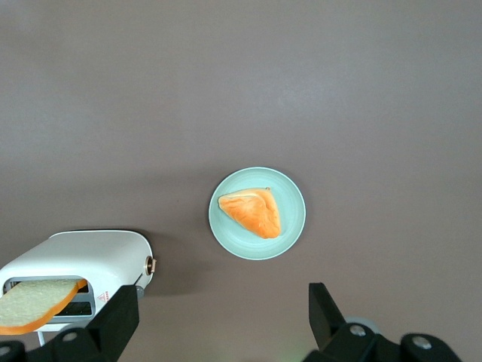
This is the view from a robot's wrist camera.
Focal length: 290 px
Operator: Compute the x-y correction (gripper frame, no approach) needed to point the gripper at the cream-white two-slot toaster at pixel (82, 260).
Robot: left 265 millimetres; down 121 millimetres
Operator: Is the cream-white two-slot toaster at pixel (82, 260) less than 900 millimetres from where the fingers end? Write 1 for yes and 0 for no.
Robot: 1
